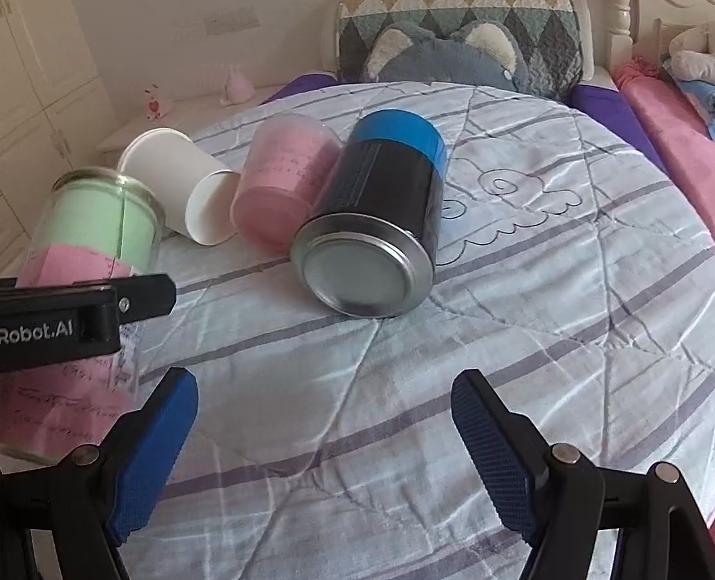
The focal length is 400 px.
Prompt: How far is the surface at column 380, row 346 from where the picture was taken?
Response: 18.0 centimeters

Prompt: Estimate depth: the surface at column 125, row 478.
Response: 6.4 centimeters

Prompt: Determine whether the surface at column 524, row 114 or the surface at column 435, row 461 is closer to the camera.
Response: the surface at column 435, row 461

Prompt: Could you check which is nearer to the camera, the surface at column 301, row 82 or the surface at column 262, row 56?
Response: the surface at column 301, row 82

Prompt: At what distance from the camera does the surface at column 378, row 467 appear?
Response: 13.8 centimeters

